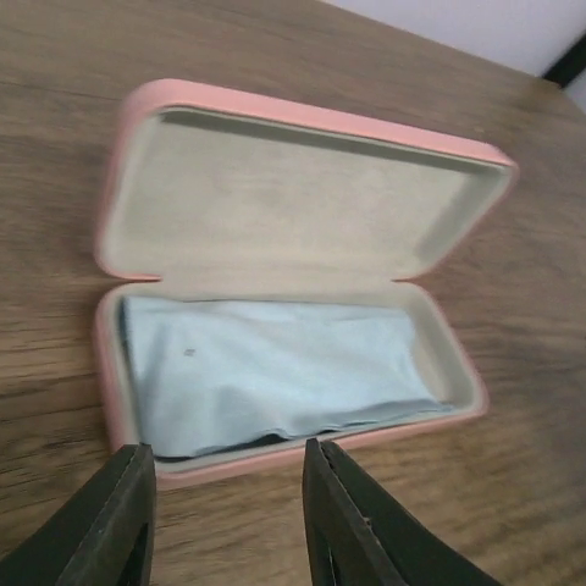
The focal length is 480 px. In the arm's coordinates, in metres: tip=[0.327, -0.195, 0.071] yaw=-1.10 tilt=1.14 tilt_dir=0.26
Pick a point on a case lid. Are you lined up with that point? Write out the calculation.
Case lid: at (228, 180)
Spot straight below the gripper: (145, 533)
Error right in the image ≈ 0.003 m
Error up in the image ≈ 0.101 m
Image right, in the arm's axes = (cos(yaw), sin(yaw)) = (cos(-1.10), sin(-1.10)) = (0.454, -0.891)
Image up, in the arm's axes = (-sin(yaw), cos(yaw)) = (0.891, 0.454)
Move = error right × image right + error up × image up = 0.003 × (0.454, -0.891) + 0.101 × (0.891, 0.454) = (0.091, 0.043) m
Goal = tip + move = (0.327, -0.195) + (0.091, 0.043) = (0.418, -0.152) m
Length of the move = √(0.091² + 0.043²) = 0.101 m
Lined up (within 0.02 m)? 0.101 ≥ 0.02, so no
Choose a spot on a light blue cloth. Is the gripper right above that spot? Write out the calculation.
Light blue cloth: at (231, 372)
Spot straight below the gripper: (145, 533)
Error right in the image ≈ 0.023 m
Error up in the image ≈ 0.052 m
Image right, in the arm's axes = (cos(yaw), sin(yaw)) = (cos(-1.10), sin(-1.10)) = (0.454, -0.891)
Image up, in the arm's axes = (-sin(yaw), cos(yaw)) = (0.891, 0.454)
Move = error right × image right + error up × image up = 0.023 × (0.454, -0.891) + 0.052 × (0.891, 0.454) = (0.057, 0.003) m
Goal = tip + move = (0.327, -0.195) + (0.057, 0.003) = (0.384, -0.192) m
Length of the move = √(0.057² + 0.003²) = 0.057 m
Lined up (within 0.02 m)? 0.057 ≥ 0.02, so no
